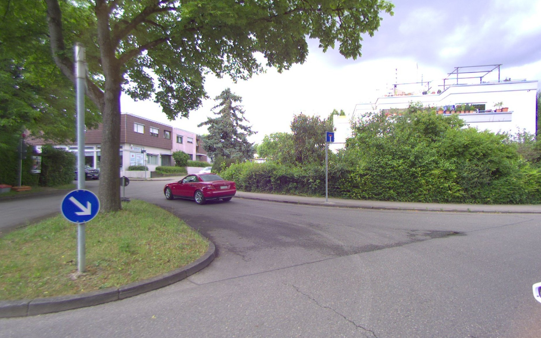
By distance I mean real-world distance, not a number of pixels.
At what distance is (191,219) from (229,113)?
1707cm

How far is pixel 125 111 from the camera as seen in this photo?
32582 mm

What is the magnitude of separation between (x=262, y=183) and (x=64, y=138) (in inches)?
571

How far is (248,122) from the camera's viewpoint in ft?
82.9

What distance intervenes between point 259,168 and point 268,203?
4.57 m

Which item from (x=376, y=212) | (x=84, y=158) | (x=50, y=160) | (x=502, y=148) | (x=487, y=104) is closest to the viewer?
(x=376, y=212)

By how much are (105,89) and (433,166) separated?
13233mm

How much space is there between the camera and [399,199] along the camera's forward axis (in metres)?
12.8

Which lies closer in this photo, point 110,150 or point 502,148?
point 110,150

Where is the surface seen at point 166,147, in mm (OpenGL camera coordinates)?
(-14955, 2991, -41161)

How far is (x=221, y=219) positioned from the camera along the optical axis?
848 centimetres

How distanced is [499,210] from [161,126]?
124 feet

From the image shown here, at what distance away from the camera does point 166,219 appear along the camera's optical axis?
7162 mm

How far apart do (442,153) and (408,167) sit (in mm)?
1886

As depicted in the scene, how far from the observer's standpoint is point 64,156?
1951 centimetres

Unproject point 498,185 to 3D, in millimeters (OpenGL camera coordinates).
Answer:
(10626, -725, -13358)

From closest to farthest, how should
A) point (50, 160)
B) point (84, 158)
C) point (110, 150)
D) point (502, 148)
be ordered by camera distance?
point (110, 150) < point (502, 148) < point (50, 160) < point (84, 158)

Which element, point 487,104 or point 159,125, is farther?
point 159,125

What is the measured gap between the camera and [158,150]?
129 ft

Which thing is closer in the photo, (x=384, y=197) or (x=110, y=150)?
(x=110, y=150)

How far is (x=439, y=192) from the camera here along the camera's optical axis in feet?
42.8

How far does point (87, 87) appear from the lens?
7476mm

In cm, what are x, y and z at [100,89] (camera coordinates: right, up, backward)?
(-448, 202, -753)
